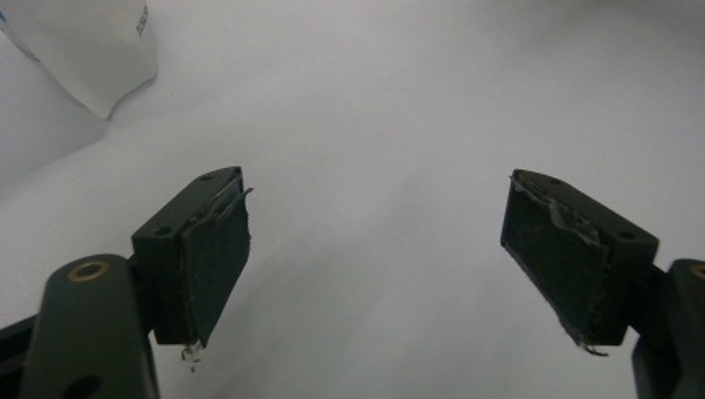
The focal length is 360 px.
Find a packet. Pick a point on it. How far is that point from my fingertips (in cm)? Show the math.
Where the fingertips would meet: at (384, 205), depth ≈ 11.2 cm
Packet: at (87, 37), depth ≈ 12.8 cm
Forward = object depth - fingertip depth = 12.8 - 11.2 = 1.6 cm
Right of the fingertips ≈ -10.5 cm
Down from the fingertips ≈ -6.0 cm
Distance = √(forward² + right² + down²) = √(1.6² + (-10.5)² + (-6.0)²) = 12.2 cm
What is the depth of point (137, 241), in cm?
6.8
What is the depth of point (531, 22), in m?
0.23
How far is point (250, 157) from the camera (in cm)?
14.7
